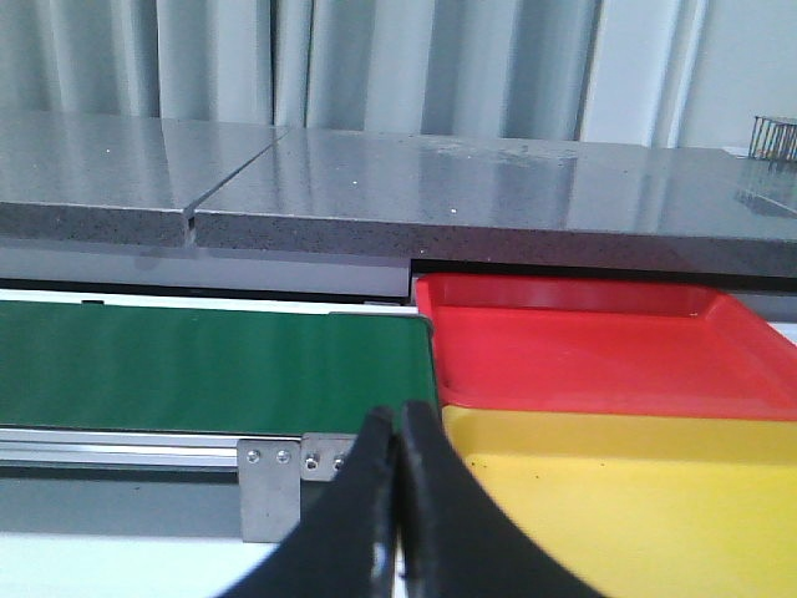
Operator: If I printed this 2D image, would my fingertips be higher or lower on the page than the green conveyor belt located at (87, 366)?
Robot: lower
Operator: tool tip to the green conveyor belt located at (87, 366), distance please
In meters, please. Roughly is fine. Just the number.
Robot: 0.32
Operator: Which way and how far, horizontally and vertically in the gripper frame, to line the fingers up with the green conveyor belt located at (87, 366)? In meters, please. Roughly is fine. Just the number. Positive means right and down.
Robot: (-0.19, 0.11)
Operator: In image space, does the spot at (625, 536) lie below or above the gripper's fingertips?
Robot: below
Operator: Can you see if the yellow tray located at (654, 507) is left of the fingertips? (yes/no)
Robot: no
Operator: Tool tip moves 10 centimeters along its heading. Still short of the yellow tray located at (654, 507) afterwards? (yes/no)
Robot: yes
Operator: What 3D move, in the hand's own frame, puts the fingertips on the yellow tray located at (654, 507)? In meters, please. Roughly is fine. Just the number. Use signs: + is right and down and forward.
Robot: (0.16, 0.19, 0.21)
